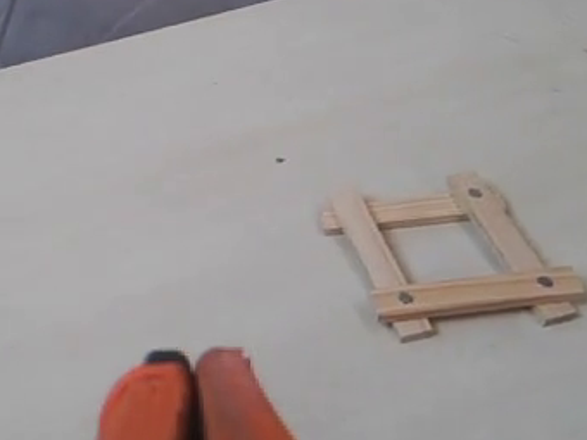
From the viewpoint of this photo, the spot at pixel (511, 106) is 62 cm away.
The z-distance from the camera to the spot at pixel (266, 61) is 66 cm.
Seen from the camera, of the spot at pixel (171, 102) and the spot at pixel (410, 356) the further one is the spot at pixel (171, 102).
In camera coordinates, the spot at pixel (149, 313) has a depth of 47 cm.
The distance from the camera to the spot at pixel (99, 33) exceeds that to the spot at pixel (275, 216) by 29 cm.
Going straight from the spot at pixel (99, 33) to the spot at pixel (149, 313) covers 44 cm.
